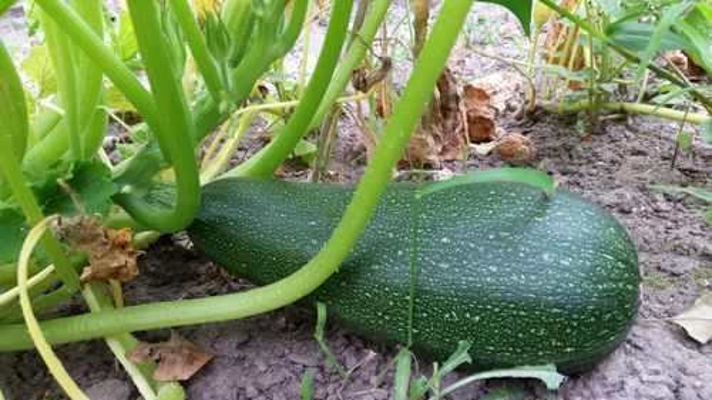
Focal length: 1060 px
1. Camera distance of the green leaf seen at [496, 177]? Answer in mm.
721 mm
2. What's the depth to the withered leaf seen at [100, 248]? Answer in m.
0.748 m
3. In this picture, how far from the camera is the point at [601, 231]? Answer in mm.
796 mm
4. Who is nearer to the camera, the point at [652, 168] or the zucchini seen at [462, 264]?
the zucchini seen at [462, 264]
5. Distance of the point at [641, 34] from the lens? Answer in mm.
873 mm
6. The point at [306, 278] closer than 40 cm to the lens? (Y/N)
N
